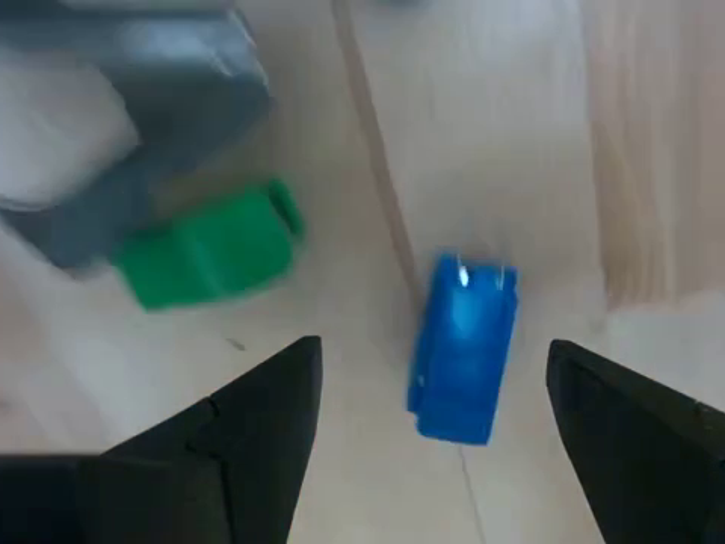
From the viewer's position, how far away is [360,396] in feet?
0.43

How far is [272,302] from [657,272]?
0.09m

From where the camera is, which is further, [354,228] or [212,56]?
[354,228]

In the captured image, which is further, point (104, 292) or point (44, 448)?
point (44, 448)

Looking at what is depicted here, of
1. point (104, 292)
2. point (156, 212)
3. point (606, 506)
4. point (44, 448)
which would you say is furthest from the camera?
point (44, 448)

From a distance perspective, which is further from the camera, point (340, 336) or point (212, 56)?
point (340, 336)

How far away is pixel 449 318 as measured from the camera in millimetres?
105

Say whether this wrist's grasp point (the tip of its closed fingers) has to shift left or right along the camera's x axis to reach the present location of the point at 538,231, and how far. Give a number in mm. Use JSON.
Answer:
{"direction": "right", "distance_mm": 24}

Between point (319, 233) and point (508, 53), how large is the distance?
0.06m

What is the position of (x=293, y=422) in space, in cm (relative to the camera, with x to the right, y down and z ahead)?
(-1.2, 2.6, 8.6)

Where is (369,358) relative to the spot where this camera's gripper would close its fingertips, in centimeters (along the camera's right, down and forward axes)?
(-1.5, 0.4, 1.9)

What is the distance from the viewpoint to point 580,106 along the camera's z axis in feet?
0.33

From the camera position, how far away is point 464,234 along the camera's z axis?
0.11 meters

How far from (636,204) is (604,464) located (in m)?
0.06

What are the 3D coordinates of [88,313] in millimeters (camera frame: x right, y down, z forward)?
(-68, 10, 126)

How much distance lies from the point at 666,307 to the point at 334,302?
0.08m

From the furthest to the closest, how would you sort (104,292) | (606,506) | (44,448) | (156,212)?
(44,448) > (104,292) > (156,212) > (606,506)

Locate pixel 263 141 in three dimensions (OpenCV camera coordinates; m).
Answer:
(-0.021, -0.028, 0.107)

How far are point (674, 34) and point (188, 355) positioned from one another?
0.13 m

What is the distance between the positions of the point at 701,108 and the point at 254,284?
100 mm

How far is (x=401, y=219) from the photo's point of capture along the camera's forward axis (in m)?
0.11

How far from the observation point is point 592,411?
0.08m

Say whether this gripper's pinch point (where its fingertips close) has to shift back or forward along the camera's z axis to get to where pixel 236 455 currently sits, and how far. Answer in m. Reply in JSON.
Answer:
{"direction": "back", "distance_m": 0.045}

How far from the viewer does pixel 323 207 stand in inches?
4.42

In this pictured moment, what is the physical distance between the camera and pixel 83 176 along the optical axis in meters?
0.09

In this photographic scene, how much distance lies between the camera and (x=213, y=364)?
131 mm

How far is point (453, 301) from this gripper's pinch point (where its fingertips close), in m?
0.01
